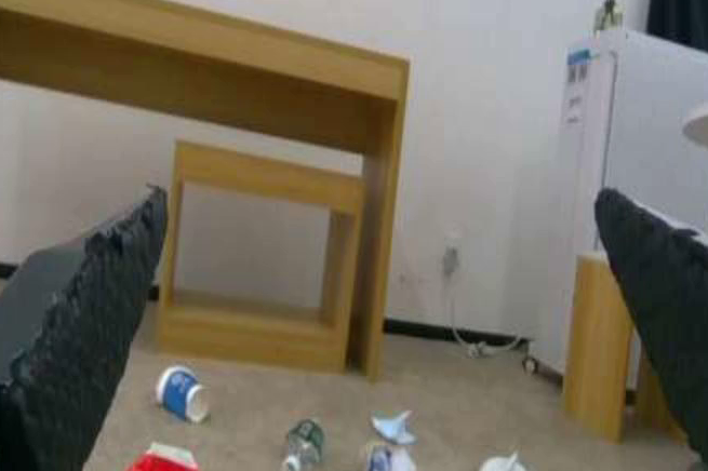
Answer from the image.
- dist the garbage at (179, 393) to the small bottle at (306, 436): 12 inches
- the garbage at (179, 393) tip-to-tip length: 5 inches
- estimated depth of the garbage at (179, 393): 47 inches
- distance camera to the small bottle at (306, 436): 44 inches
